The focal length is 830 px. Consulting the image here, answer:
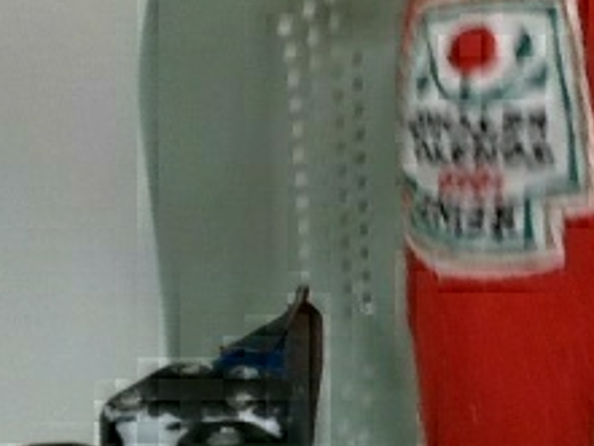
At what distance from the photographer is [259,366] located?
12.7 centimetres

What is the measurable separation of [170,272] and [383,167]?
0.070 m

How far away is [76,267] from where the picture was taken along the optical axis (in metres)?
0.250

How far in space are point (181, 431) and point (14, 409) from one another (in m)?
0.161

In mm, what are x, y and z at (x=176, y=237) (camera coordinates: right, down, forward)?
(-35, 4, 247)

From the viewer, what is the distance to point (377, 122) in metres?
0.230

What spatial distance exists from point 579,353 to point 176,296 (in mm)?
117

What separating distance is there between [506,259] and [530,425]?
0.130ft

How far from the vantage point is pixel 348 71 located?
9.07 inches

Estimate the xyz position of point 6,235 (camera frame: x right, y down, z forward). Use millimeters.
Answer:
(-84, 3, 247)

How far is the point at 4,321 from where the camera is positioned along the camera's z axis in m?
0.250

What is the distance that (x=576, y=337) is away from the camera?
196 millimetres

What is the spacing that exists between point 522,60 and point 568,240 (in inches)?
1.73

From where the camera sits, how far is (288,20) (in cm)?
23.2

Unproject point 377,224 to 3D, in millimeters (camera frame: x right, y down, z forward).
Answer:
(23, 0, 235)

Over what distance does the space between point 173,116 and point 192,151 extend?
1.1 centimetres

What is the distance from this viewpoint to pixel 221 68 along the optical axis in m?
0.236

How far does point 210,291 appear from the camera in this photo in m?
0.248
